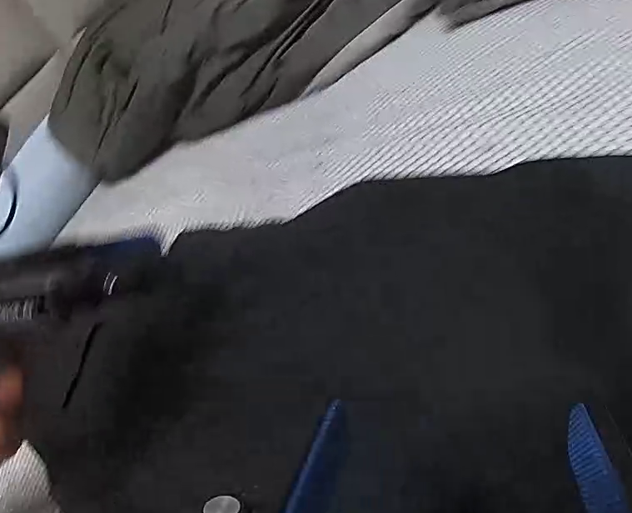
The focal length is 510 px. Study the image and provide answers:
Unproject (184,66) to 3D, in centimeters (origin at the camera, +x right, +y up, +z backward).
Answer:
(-19.0, 25.3, -65.3)

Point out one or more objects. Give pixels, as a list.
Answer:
- pants (434, 276)

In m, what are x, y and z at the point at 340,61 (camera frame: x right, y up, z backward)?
(0.019, 0.221, -0.556)

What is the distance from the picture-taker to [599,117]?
311 mm

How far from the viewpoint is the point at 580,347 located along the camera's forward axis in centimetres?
19.3

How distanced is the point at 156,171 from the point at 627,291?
65.9cm

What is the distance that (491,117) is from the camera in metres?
0.377

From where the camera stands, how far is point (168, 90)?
676 millimetres

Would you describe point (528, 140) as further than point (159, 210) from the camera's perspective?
No

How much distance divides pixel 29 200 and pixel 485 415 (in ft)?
3.102

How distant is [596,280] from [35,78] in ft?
4.513

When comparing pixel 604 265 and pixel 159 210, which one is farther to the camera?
pixel 159 210

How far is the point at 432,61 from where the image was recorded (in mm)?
477

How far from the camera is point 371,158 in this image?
432 mm

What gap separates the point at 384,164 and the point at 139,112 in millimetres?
458

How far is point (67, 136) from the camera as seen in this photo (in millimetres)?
867

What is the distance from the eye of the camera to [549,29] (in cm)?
40.8

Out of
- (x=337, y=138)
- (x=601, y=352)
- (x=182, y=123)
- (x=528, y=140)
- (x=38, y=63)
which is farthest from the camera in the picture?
(x=38, y=63)
